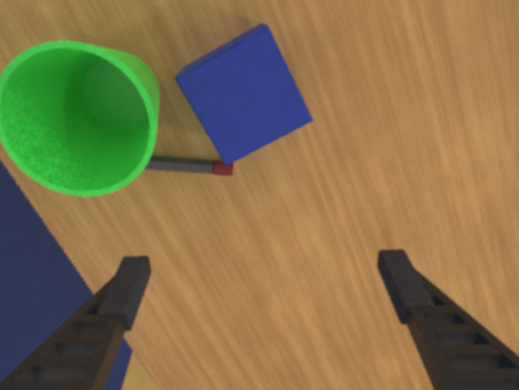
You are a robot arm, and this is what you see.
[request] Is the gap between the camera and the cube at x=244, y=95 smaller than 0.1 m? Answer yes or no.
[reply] no
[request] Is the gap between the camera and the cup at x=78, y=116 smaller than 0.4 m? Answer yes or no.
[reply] yes
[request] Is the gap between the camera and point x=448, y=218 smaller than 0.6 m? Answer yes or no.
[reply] yes
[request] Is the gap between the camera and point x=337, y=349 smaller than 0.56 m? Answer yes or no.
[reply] yes
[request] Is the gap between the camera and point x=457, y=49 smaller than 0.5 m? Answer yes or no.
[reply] yes
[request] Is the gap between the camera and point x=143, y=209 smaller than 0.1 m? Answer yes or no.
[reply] no
